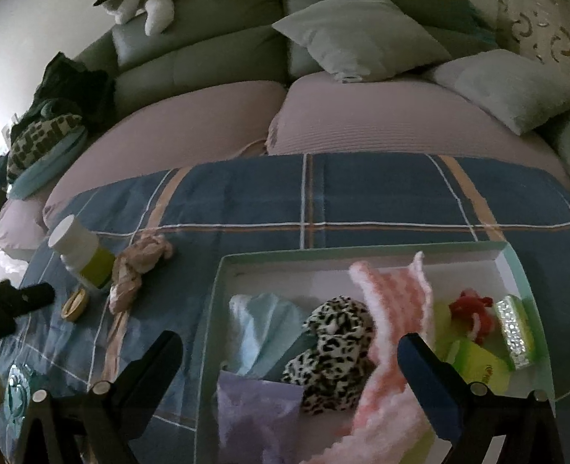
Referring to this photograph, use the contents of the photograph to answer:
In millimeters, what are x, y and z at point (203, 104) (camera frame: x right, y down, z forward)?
(-231, -372, 653)

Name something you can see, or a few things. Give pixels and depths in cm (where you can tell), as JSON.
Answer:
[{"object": "blue plaid cloth", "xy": [367, 196], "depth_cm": 29.9}, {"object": "fluffy pink-and-white striped sock", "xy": [392, 297], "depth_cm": 16.3}, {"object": "leopard-print plush scrunchie", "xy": [333, 339], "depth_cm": 15.2}, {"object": "glittery silver hair clip", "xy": [516, 335]}, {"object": "shallow mint-green cardboard box", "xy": [510, 251]}, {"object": "pale blue soft cloth", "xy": [258, 327], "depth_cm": 18.3}]

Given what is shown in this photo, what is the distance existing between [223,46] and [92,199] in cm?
70.9

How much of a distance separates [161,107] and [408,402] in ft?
3.115

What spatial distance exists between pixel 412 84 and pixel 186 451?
32.50 inches

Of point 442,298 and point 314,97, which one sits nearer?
point 442,298

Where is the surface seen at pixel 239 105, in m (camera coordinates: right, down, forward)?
(-0.117, -0.329, 0.605)

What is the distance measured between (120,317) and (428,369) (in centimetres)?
29.6

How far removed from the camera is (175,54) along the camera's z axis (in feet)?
2.533

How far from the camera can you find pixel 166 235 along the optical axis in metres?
0.302

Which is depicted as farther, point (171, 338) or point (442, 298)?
point (442, 298)

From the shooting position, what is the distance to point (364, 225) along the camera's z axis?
26.8cm

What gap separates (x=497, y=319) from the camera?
0.151m

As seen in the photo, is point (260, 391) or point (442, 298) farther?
point (442, 298)

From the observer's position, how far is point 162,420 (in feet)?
0.534

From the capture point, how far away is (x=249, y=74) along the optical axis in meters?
0.786

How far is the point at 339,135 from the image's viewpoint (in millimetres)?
431

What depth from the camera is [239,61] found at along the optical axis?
760 millimetres
